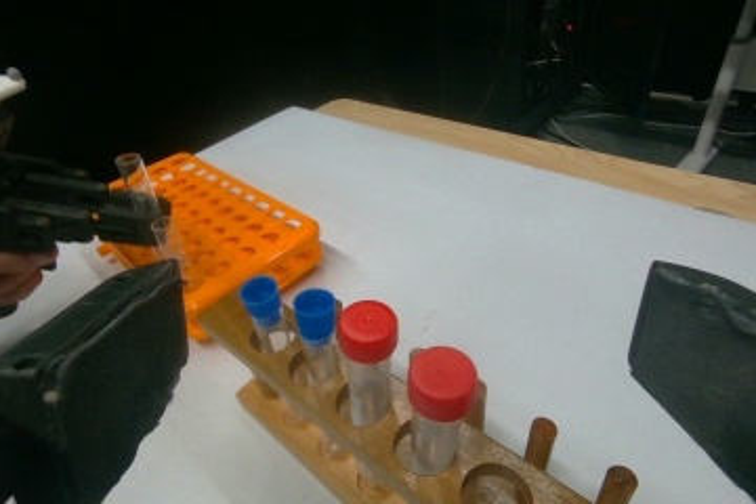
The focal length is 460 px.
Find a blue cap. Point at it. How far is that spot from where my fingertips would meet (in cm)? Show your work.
Where the fingertips would meet: at (396, 278), depth ≈ 11.2 cm
Blue cap: at (316, 301), depth ≈ 17.7 cm
Ahead = object depth − fingertip depth = 17.7 − 11.2 = 6.5 cm
Right of the fingertips ≈ -2.6 cm
Down from the fingertips ≈ 1.3 cm
Distance = √(ahead² + right² + down²) = √(6.5² + (-2.6)² + 1.3²) = 7.1 cm
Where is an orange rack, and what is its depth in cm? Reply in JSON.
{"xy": [248, 236], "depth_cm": 36.2}
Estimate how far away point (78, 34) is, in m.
0.897
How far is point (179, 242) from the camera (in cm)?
30.6
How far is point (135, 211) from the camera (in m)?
0.289
